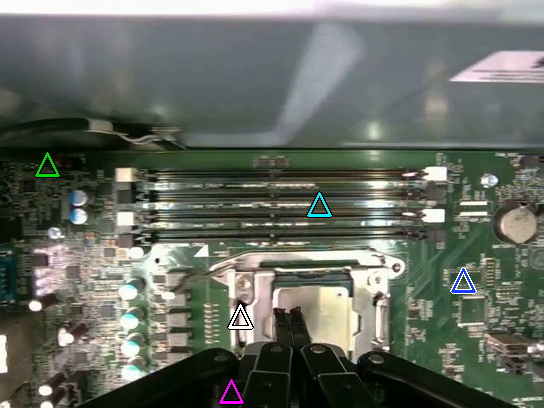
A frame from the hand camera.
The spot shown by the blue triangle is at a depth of one hundred eighty-seven millimetres.
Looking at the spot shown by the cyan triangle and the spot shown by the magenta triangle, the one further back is the spot shown by the cyan triangle.
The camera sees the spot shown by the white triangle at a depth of one hundred seventy-seven millimetres.
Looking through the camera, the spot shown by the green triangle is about one hundred fifty-three millimetres away.
